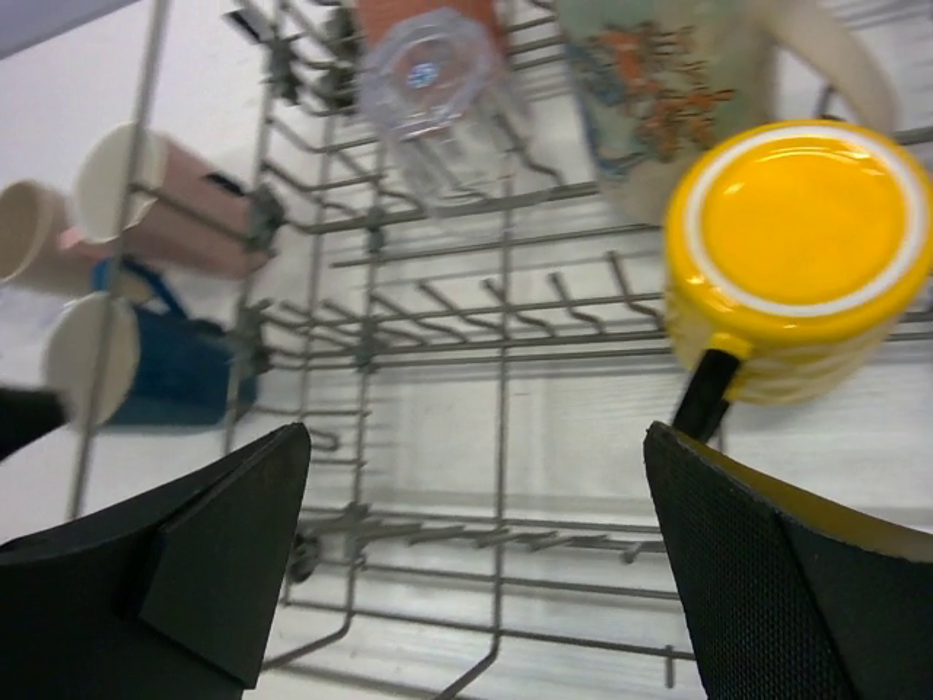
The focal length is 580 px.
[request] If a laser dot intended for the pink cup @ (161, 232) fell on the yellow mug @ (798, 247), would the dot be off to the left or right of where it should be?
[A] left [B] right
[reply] B
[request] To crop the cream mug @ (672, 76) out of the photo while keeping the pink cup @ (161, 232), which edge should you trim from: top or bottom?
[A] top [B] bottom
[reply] A
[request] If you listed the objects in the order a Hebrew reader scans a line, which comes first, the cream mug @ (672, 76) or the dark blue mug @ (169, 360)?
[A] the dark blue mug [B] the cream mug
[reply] B
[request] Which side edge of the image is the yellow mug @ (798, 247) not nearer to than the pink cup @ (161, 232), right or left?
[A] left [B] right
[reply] A
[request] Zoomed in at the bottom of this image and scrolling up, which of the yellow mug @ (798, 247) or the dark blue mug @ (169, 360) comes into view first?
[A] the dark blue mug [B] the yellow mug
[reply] A
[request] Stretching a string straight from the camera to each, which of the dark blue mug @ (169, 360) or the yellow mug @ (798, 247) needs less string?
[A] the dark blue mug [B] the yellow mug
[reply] B
